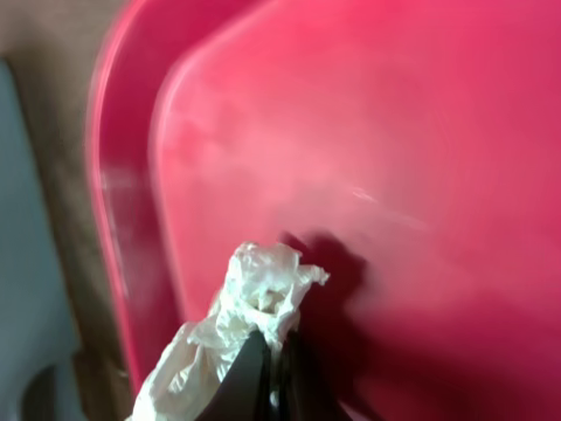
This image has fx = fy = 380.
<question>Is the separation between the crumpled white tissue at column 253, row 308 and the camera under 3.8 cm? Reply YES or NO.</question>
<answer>NO</answer>
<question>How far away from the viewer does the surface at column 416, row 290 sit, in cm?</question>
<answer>roughly 7.8 cm</answer>
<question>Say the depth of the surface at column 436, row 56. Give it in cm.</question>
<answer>roughly 6.9 cm</answer>
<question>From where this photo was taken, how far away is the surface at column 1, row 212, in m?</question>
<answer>roughly 0.177 m</answer>
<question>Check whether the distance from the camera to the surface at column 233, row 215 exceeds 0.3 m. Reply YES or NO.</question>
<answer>NO</answer>
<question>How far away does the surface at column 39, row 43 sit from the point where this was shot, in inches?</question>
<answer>roughly 6.5 in</answer>
